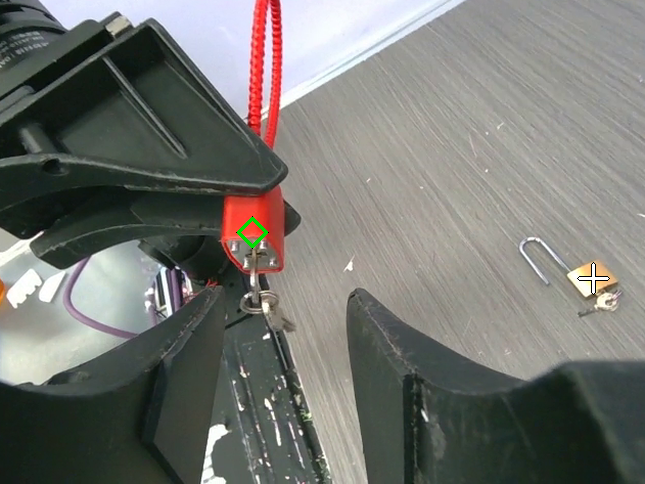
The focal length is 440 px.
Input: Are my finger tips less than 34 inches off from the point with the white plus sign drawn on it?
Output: Yes.
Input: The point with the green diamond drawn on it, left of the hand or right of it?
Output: Left.
